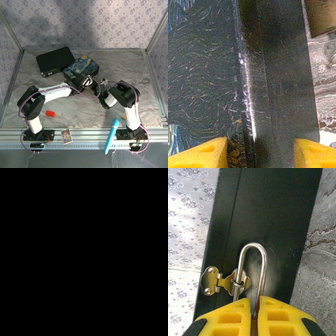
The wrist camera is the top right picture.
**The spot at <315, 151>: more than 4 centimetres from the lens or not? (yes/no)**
yes

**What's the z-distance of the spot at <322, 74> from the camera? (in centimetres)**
15.0 centimetres

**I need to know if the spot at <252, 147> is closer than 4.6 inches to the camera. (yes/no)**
yes

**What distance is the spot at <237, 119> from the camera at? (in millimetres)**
86 millimetres

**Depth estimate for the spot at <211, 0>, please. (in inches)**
3.6 inches

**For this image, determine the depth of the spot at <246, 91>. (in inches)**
3.2 inches

